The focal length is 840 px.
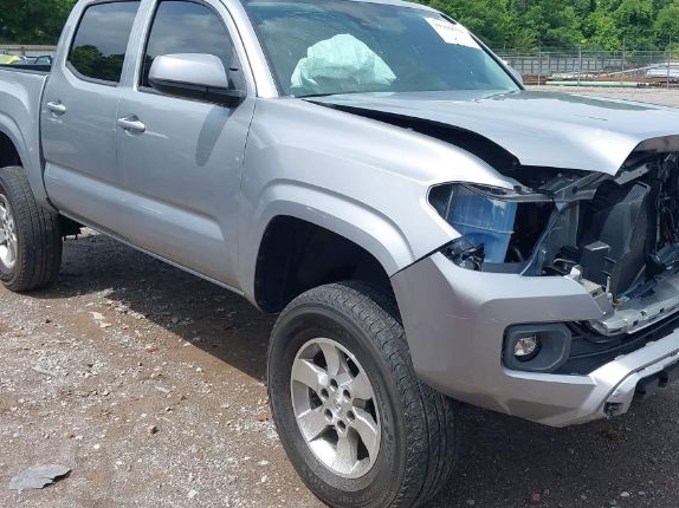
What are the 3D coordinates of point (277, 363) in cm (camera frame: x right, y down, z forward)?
(-25, 44, 346)

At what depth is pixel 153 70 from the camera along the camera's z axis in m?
3.73

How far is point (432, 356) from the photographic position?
2770mm

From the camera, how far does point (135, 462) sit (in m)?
3.75

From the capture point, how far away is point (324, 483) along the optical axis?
10.8 ft

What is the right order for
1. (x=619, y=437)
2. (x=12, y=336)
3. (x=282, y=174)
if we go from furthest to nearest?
(x=12, y=336) > (x=619, y=437) > (x=282, y=174)

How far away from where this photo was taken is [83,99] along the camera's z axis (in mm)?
4836

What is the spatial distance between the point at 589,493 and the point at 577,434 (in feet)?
1.79

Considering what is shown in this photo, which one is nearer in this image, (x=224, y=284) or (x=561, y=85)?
(x=224, y=284)

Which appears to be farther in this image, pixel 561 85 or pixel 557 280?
pixel 561 85

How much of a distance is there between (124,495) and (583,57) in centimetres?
5723

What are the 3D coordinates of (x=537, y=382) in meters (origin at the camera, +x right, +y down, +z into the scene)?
(0.64, 0.42, 2.71)

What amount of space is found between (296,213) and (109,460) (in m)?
1.44

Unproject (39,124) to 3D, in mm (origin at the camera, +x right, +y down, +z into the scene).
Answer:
(-1878, -816, 5338)

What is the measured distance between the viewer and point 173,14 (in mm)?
4433

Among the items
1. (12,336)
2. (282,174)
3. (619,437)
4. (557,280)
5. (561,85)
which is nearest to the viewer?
(557,280)

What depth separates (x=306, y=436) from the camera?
11.2 feet

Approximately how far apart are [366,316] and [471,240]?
0.47 meters

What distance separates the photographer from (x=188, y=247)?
4015mm

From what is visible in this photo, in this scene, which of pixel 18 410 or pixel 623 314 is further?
pixel 18 410

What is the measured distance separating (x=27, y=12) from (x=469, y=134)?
51.4 m

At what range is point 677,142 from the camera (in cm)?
305

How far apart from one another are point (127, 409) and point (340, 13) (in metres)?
2.28
